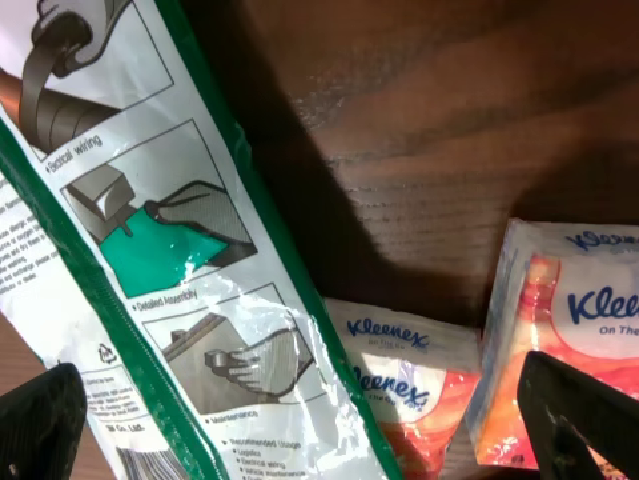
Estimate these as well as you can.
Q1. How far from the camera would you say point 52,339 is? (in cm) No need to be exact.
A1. 16 centimetres

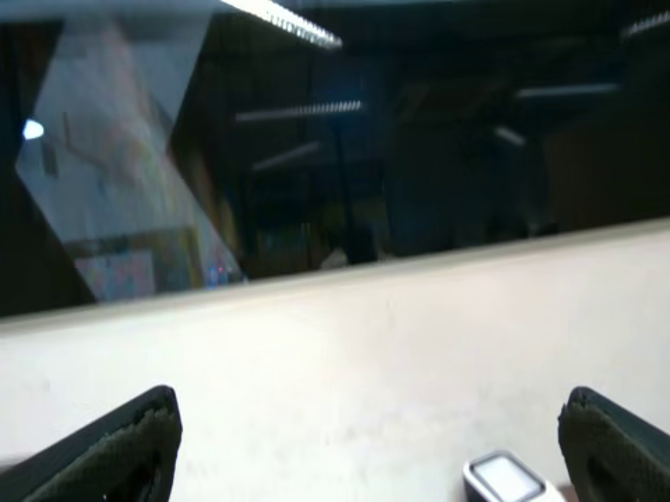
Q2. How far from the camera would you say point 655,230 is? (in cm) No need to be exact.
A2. 71 centimetres

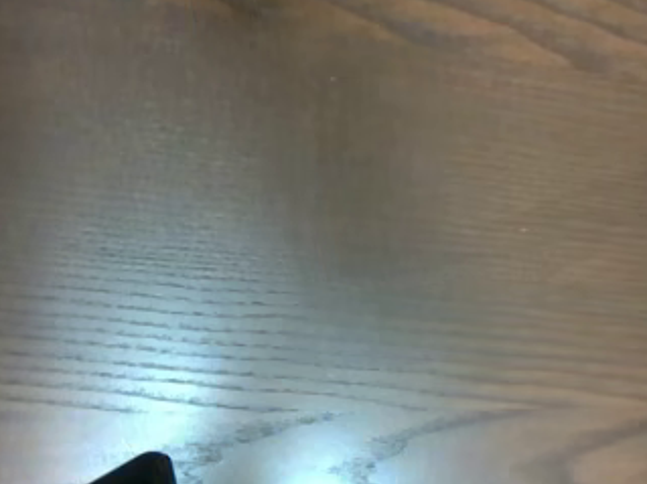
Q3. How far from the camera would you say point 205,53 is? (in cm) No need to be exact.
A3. 30 centimetres

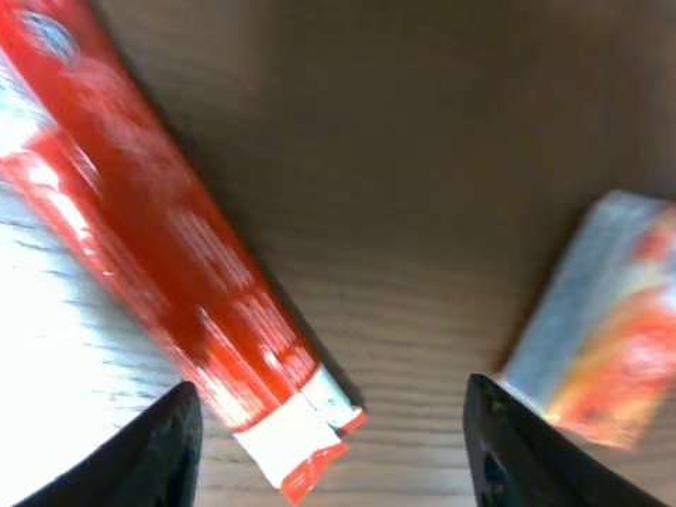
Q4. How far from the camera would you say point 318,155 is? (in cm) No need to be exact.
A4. 12 centimetres

